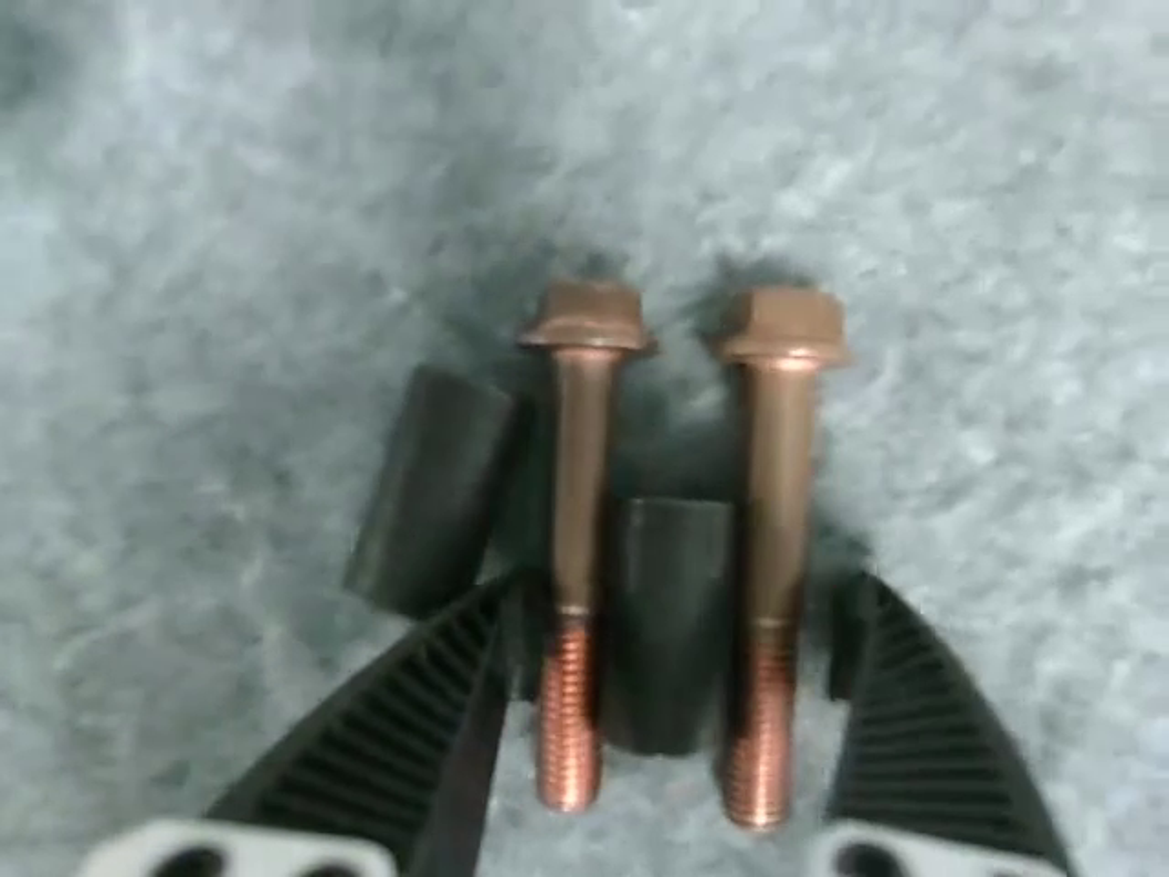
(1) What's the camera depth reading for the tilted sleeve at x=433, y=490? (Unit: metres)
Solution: 0.112 m
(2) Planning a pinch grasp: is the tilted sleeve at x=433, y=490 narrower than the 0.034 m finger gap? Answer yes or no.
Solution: yes
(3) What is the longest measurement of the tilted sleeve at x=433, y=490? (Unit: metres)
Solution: 0.033 m
